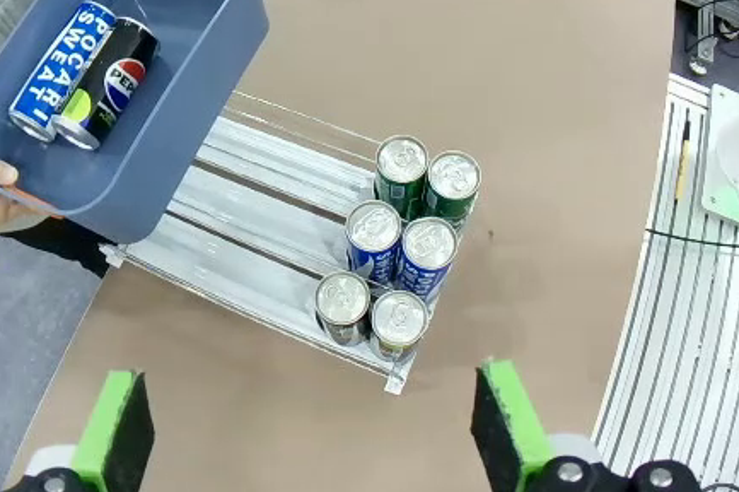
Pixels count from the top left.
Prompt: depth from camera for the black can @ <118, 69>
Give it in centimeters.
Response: ~51 cm

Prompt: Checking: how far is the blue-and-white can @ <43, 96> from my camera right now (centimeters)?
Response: ~50 cm

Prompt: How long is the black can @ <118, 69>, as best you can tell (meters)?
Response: ~0.12 m

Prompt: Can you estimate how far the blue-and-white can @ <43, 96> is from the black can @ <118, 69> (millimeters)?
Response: ~72 mm

